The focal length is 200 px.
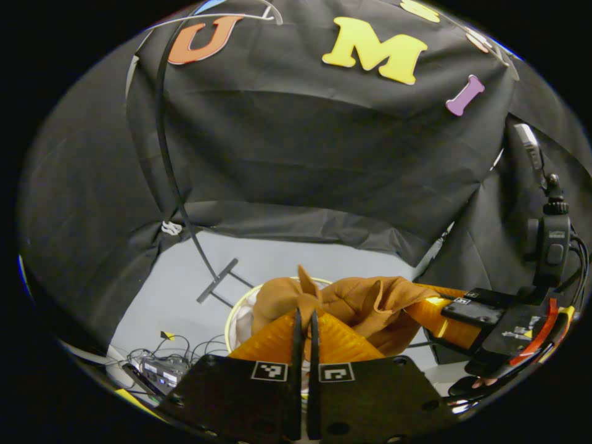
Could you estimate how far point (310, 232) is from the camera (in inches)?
41.23

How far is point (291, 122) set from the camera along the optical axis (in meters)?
0.615

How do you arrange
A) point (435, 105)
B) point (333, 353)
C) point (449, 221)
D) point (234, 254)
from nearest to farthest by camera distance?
point (333, 353) → point (435, 105) → point (449, 221) → point (234, 254)

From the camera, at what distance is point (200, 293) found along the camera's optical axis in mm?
850

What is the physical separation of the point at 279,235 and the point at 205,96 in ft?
2.752

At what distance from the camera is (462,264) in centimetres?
64.9

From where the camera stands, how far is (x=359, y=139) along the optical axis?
0.633 metres

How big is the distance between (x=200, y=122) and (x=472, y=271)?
1324 mm

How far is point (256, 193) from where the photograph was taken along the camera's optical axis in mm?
887

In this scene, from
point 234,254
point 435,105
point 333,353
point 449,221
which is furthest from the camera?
point 234,254

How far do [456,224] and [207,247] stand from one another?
1341 millimetres

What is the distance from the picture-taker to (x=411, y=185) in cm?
73.2

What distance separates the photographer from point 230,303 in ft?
2.759

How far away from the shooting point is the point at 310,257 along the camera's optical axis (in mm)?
1070

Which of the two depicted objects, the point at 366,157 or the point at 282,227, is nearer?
the point at 366,157

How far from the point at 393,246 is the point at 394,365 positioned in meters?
1.090

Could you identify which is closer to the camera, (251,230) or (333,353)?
(333,353)

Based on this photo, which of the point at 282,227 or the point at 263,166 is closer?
the point at 263,166

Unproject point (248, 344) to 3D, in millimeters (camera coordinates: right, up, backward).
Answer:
(-29, -81, -92)

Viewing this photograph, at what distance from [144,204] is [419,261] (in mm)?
1596

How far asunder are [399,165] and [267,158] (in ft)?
1.732

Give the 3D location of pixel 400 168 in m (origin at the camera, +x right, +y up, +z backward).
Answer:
(0.419, 0.252, -0.692)

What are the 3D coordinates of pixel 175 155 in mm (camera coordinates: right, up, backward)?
(-553, 339, -729)
